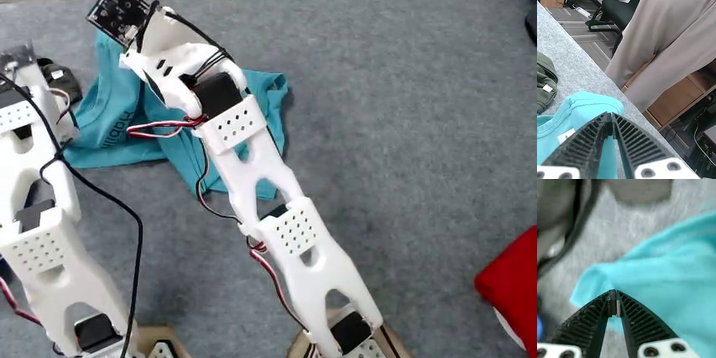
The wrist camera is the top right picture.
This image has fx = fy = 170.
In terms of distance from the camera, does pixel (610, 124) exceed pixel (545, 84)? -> No.
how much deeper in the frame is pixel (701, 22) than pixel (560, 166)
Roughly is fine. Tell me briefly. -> Approximately 0.40 m.
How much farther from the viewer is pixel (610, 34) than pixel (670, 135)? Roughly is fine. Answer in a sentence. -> Pixel (610, 34) sits 0.19 m further back.
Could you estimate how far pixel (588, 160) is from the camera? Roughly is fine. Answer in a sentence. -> I'd say 0.08 m.
